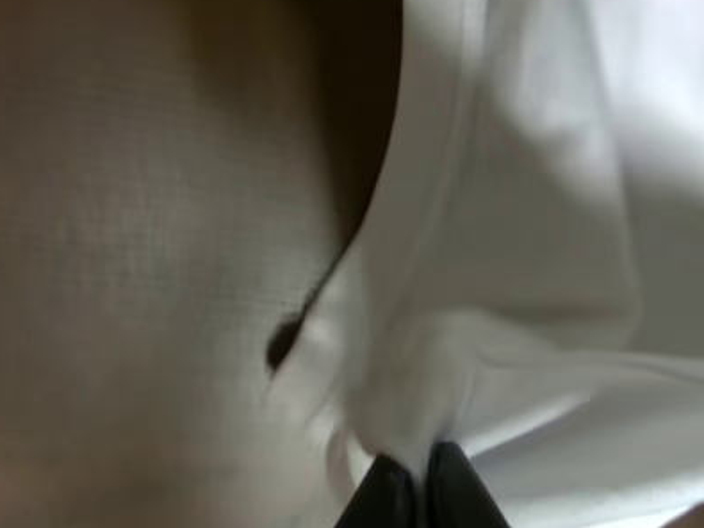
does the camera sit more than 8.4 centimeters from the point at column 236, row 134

yes

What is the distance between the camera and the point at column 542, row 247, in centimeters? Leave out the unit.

17.6

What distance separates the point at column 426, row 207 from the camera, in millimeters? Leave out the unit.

167

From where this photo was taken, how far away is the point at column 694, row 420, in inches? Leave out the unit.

8.7

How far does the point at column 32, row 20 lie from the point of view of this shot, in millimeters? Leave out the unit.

136

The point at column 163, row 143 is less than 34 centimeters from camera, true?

yes

